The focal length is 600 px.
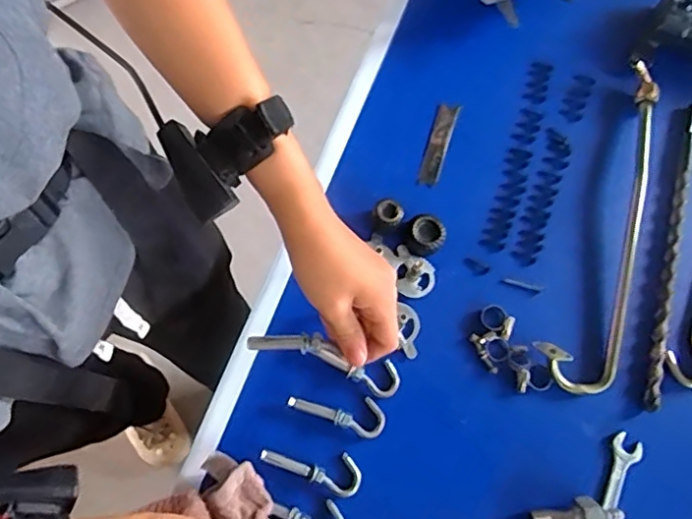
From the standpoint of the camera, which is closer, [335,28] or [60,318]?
[60,318]

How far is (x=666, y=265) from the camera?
617 millimetres

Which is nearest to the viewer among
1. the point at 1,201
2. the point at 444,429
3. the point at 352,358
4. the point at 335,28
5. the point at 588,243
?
the point at 1,201

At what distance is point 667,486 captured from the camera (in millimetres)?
545

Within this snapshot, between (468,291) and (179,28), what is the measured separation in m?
0.363

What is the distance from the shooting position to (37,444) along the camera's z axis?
0.504 m

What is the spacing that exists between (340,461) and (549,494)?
18.2 centimetres

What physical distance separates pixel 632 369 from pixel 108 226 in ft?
1.597

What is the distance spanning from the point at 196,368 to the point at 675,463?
0.619 metres

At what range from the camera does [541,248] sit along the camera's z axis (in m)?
0.609

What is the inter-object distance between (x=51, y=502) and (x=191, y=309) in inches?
10.53

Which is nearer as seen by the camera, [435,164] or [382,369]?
[382,369]

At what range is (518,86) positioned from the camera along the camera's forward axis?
67.7 cm

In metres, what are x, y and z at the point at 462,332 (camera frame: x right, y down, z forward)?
(0.110, 0.070, 0.575)

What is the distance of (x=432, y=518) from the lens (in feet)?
1.701

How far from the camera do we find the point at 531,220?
0.617 metres

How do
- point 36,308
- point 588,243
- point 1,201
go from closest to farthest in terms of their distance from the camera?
point 1,201 < point 36,308 < point 588,243

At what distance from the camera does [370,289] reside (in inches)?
15.79

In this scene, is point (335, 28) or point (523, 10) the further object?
point (335, 28)

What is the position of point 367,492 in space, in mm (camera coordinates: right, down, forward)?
(18, 203, 521)

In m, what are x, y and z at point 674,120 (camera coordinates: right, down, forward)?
(0.358, -0.152, 0.674)

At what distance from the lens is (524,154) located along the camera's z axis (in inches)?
25.39

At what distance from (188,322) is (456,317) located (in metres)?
0.305
